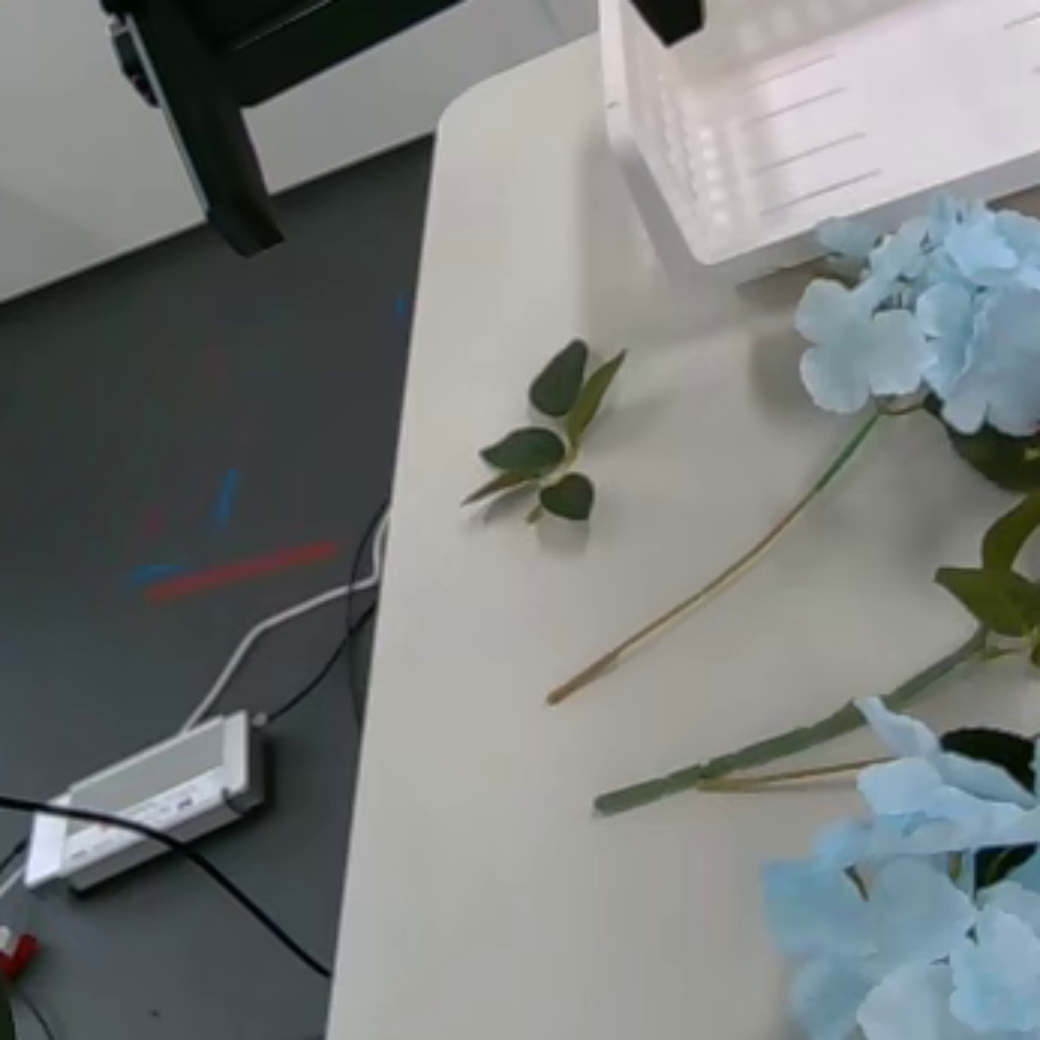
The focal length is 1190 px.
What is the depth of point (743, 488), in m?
0.587
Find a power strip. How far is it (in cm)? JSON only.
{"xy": [154, 798], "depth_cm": 157.5}
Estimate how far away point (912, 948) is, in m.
0.307
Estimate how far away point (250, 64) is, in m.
0.289
